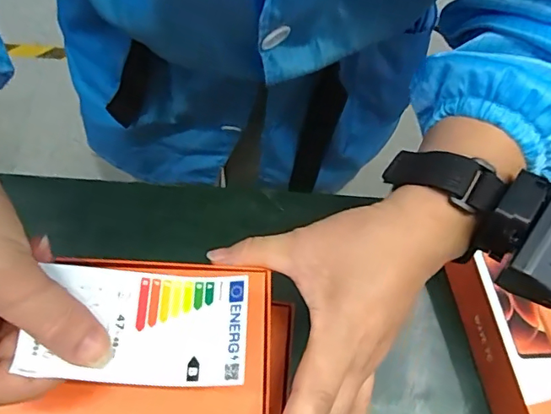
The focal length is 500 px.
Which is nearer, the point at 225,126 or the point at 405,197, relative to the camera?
the point at 405,197

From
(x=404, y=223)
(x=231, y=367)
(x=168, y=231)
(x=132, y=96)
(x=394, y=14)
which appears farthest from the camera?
(x=132, y=96)

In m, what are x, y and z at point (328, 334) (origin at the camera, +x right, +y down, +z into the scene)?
(0.024, 0.058, 0.229)

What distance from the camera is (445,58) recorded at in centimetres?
27.7

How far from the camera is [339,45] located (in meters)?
0.355

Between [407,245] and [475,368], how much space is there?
0.730 ft

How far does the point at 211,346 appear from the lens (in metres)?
0.212

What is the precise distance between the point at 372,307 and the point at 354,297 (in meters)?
0.010

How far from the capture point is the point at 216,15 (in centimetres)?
26.8

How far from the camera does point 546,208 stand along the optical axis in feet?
0.786

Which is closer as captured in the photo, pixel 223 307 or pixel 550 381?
pixel 223 307

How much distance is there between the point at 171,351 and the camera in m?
0.211

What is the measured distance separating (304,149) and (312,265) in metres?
0.331

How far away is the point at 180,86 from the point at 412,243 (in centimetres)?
27.7

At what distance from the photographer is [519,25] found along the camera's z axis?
0.262 meters

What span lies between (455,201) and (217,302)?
0.424ft

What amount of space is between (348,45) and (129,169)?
432 millimetres

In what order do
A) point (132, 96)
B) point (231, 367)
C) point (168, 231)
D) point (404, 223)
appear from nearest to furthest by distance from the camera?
point (231, 367), point (404, 223), point (168, 231), point (132, 96)

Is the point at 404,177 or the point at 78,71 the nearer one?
the point at 404,177

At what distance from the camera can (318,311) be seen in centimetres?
23.9

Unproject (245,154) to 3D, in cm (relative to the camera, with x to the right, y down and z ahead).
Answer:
(-3.5, -6.0, 56.7)

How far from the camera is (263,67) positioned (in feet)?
1.049

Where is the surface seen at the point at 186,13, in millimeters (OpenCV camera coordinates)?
(-49, -105, 267)
